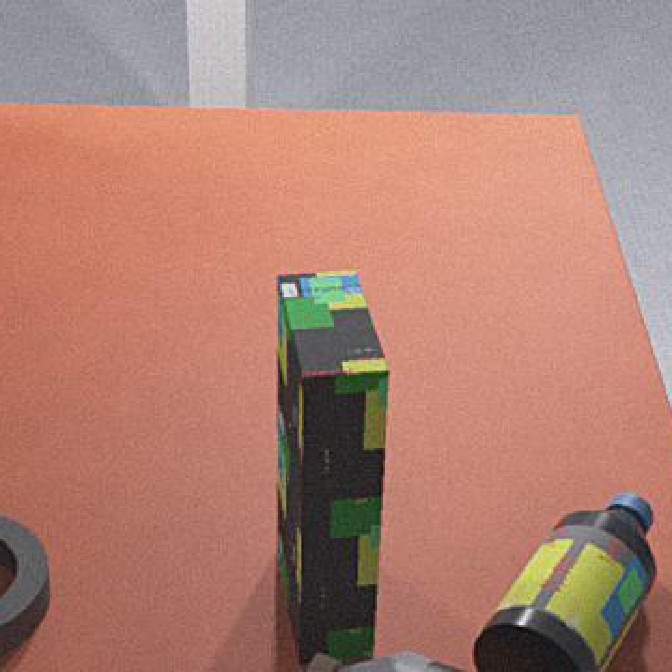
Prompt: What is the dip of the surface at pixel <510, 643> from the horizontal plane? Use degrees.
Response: 90

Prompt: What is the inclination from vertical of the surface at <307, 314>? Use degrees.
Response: 90

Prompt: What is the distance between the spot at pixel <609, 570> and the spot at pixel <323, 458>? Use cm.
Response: 19.0

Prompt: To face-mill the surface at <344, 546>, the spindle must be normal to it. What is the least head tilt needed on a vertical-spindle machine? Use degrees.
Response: 90

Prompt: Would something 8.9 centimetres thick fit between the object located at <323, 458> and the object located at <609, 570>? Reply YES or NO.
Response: NO

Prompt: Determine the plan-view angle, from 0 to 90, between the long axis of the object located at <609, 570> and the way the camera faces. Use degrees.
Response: 30

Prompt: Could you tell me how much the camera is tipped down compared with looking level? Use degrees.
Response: 34

